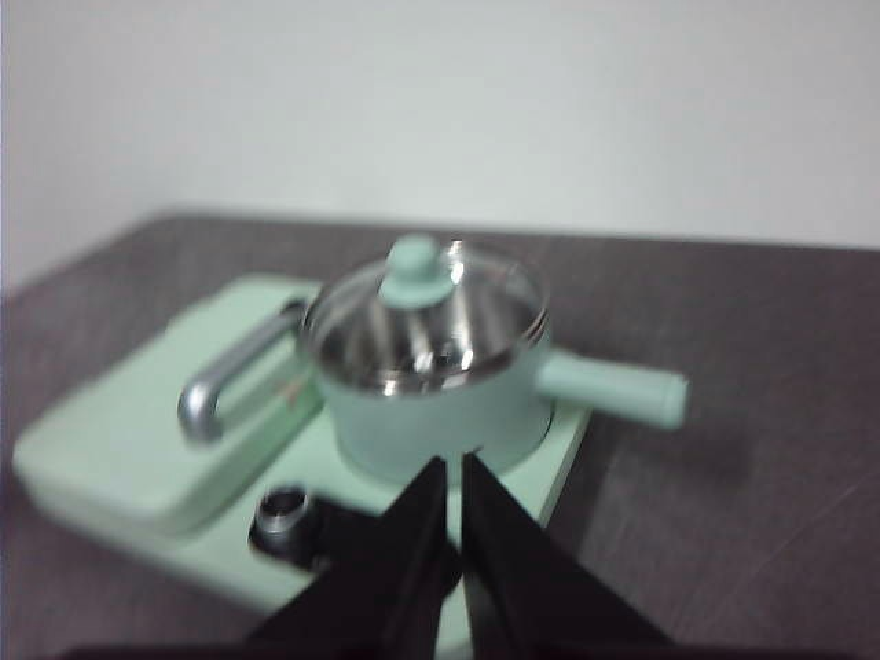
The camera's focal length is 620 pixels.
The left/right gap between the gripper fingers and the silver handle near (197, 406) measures 15.7 centimeters left.
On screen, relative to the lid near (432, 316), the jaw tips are lower.
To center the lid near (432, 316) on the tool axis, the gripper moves 1.1 centimeters left and 5.3 centimeters down.
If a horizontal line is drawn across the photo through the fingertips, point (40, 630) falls below it.
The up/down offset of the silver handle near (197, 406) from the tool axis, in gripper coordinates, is 11.2 centimeters down.
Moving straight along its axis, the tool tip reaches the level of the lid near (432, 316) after 23.6 centimeters.
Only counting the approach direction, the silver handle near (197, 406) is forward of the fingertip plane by 23.7 centimeters.
